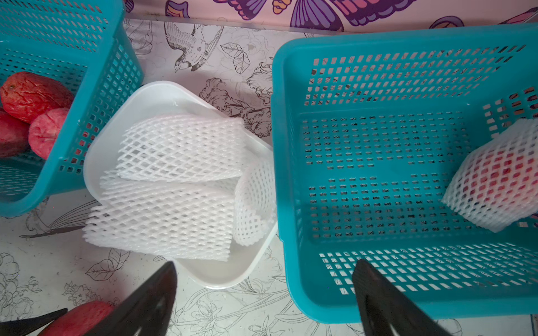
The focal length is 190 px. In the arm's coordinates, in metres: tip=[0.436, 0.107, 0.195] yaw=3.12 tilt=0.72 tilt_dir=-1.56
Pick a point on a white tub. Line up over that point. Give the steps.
White tub: pixel (221, 276)
Going straight down, the gripper lands at: (267, 243)
Error right in the picture ≈ -0.050 m
Error up in the picture ≈ -0.033 m
Picture right, in the arm's axes = (cos(yaw), sin(yaw)) = (cos(3.12), sin(3.12)) = (-1.000, 0.022)
Picture up, in the arm's axes = (-sin(yaw), cos(yaw)) = (-0.022, -1.000)
Move = error right * picture right + error up * picture up = -0.050 * (-1.000, 0.022) + (-0.033) * (-0.022, -1.000) = (0.051, 0.032) m
Goal = tip + move = (0.436, 0.107) + (0.051, 0.032) = (0.487, 0.139) m
Distance to move = sqrt(0.051^2 + 0.032^2) = 0.060 m
Lined up to begin with (within 0.02 m)? 0.060 >= 0.02, so no
